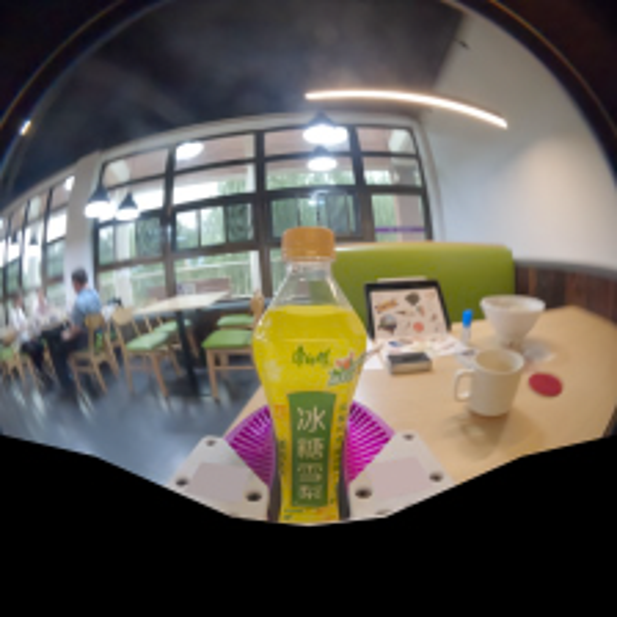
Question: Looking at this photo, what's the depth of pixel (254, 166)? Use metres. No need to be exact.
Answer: around 2.8 meters

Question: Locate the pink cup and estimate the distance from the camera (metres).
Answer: This photo doesn't show any pink cup.

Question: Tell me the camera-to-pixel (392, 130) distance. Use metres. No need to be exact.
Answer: around 2.7 meters

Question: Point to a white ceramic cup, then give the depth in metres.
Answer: (488, 381), 0.2 meters

